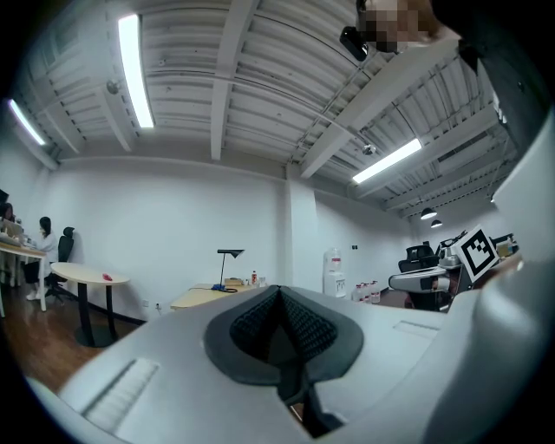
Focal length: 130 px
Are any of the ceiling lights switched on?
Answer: Yes, they are on.
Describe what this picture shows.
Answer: A fisheye view of a white-walled office or lab with tables, a desk lamp, a water dispenser and people seated at the left, with a pale gripper with dark textured pads in the foreground.
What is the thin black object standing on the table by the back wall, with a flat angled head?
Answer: A desk lamp.
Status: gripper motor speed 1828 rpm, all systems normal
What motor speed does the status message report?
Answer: 1828 rpm
i need the depth for the table near <205, 297>
Answer: About 3.2 ft from the camera.
